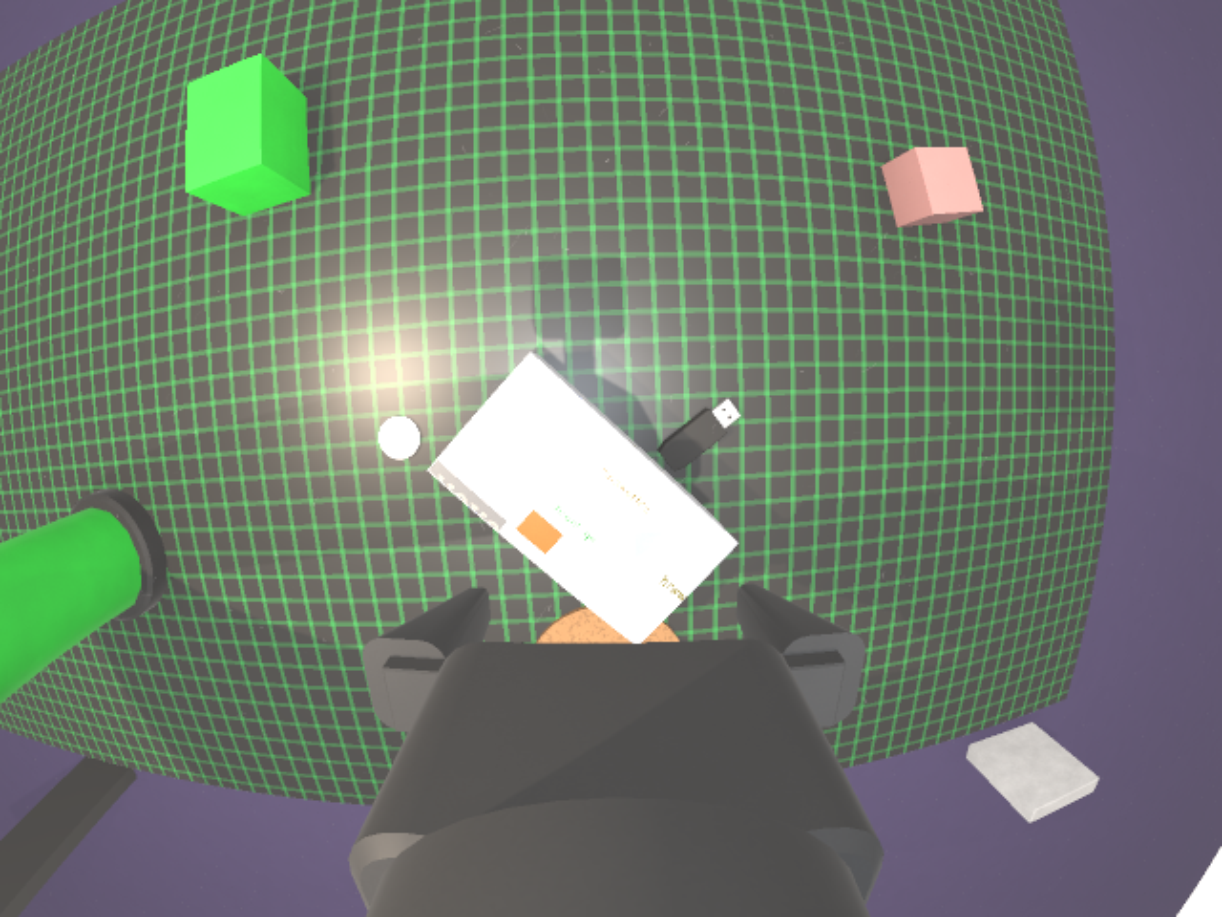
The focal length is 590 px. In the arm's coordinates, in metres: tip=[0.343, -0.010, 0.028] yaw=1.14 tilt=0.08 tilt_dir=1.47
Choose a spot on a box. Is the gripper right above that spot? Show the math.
Box: at (583, 501)
Going straight down, the gripper lands at: (596, 517)
Error right in the image ≈ -0.006 m
Error up in the image ≈ 0.007 m
Image right, in the arm's axes = (cos(yaw), sin(yaw)) = (cos(1.14), sin(1.14)) = (0.418, 0.909)
Image up, in the arm's axes = (-sin(yaw), cos(yaw)) = (-0.909, 0.418)
Move = error right · image right + error up · image up = -0.006 · (0.418, 0.909) + 0.007 · (-0.909, 0.418) = (-0.009, -0.003) m
New position = tip + move = (0.343, -0.010) + (-0.009, -0.003) = (0.334, -0.013) m
Length of the move = √((-0.009)² + (-0.003)²) = 0.009 m
Lined up (within 0.02 m)? 0.009 < 0.02, so yes
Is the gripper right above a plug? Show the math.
Plug: at (697, 434)
Going straight down, the gripper lands at: (596, 517)
Error right in the image ≈ 0.058 m
Error up in the image ≈ 0.028 m
Image right, in the arm's axes = (cos(yaw), sin(yaw)) = (cos(1.14), sin(1.14)) = (0.418, 0.909)
Image up, in the arm's axes = (-sin(yaw), cos(yaw)) = (-0.909, 0.418)
Move = error right · image right + error up · image up = 0.058 · (0.418, 0.909) + 0.028 · (-0.909, 0.418) = (-0.001, 0.064) m
New position = tip + move = (0.343, -0.010) + (-0.001, 0.064) = (0.342, 0.054) m
Length of the move = √((-0.001)² + 0.064²) = 0.064 m
Lined up (within 0.02 m)? 0.064 ≥ 0.02, so no
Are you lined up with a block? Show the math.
Block: at (247, 138)
Going straight down, the gripper lands at: (596, 517)
Error right in the image ≈ -0.170 m
Error up in the image ≈ 0.186 m
Image right, in the arm's axes = (cos(yaw), sin(yaw)) = (cos(1.14), sin(1.14)) = (0.418, 0.909)
Image up, in the arm's axes = (-sin(yaw), cos(yaw)) = (-0.909, 0.418)
Move = error right · image right + error up · image up = -0.170 · (0.418, 0.909) + 0.186 · (-0.909, 0.418) = (-0.240, -0.077) m
New position = tip + move = (0.343, -0.010) + (-0.240, -0.077) = (0.103, -0.087) m
Length of the move = √((-0.240)² + (-0.077)²) = 0.252 m
Lined up (within 0.02 m)? 0.252 ≥ 0.02, so no
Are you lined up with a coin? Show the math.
Coin: at (400, 438)
Going straight down, the gripper lands at: (596, 517)
Error right in the image ≈ -0.104 m
Error up in the image ≈ 0.028 m
Image right, in the arm's axes = (cos(yaw), sin(yaw)) = (cos(1.14), sin(1.14)) = (0.418, 0.909)
Image up, in the arm's axes = (-sin(yaw), cos(yaw)) = (-0.909, 0.418)
Move = error right · image right + error up · image up = -0.104 · (0.418, 0.909) + 0.028 · (-0.909, 0.418) = (-0.069, -0.083) m
New position = tip + move = (0.343, -0.010) + (-0.069, -0.083) = (0.274, -0.093) m
Length of the move = √((-0.069)² + (-0.083)²) = 0.108 m
Lined up (within 0.02 m)? 0.108 ≥ 0.02, so no
